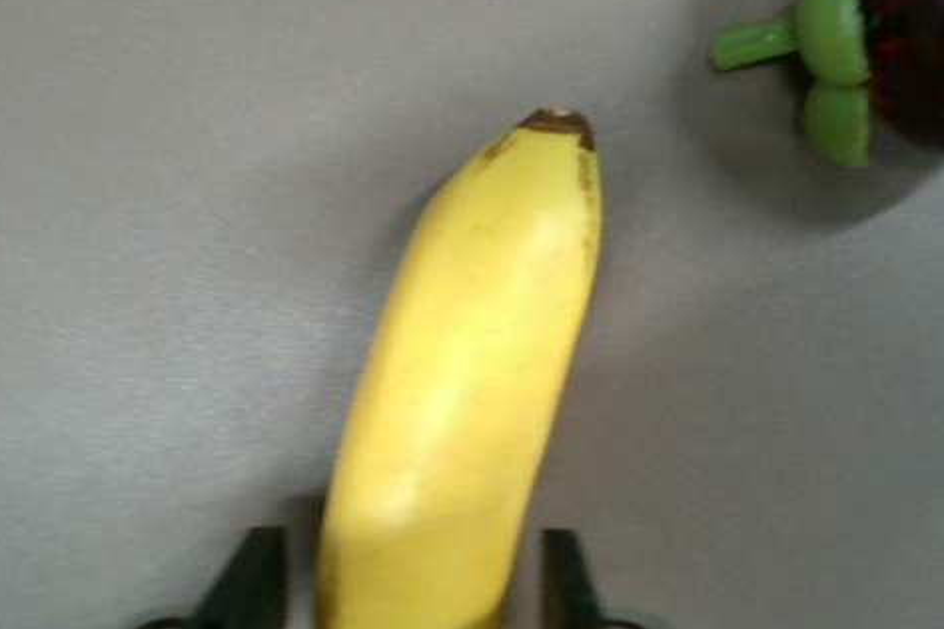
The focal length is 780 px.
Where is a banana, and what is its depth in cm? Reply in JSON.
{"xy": [450, 418], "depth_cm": 13.5}
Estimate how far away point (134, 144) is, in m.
0.168
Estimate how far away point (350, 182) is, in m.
0.169
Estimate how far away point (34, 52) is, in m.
0.167
